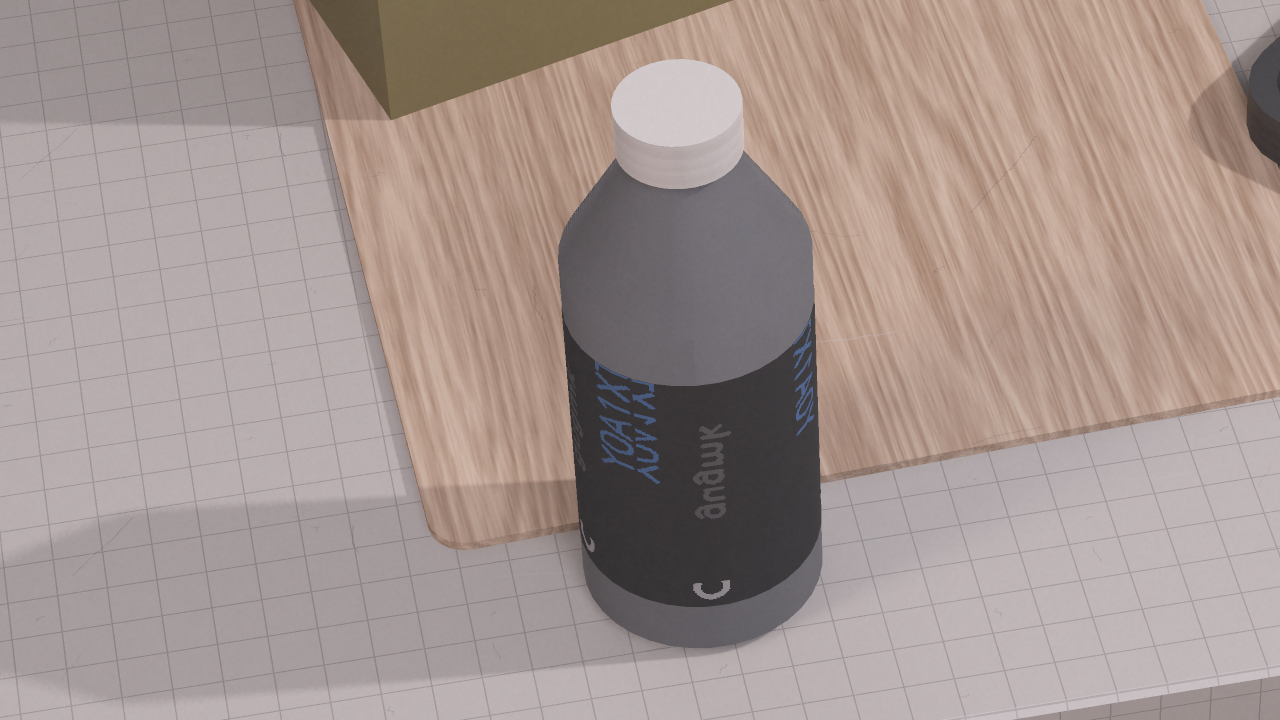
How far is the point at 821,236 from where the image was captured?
4.335 ft

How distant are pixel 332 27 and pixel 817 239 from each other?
0.160 metres

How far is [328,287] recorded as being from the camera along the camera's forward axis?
1.320m

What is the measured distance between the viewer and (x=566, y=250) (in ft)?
3.812

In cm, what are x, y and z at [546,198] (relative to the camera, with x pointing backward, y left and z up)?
(-133.7, 2.5, 4.3)

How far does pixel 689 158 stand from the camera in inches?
44.30

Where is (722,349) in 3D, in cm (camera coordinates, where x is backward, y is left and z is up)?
(-114.8, -1.9, 0.2)

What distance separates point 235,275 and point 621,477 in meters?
0.182

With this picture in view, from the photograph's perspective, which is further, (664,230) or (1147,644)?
(1147,644)

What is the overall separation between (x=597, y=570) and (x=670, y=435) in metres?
0.065

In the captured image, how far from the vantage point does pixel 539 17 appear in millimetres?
1363

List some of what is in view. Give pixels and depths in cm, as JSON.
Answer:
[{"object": "bottle", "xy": [692, 371], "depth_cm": 115.2}]

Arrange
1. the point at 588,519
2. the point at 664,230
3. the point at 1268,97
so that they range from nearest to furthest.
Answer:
the point at 664,230 → the point at 588,519 → the point at 1268,97

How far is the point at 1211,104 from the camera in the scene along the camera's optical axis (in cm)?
135.1

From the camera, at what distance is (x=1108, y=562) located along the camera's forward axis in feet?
4.056

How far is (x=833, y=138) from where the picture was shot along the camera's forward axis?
53.09 inches

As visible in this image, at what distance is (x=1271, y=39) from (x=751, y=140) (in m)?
0.149
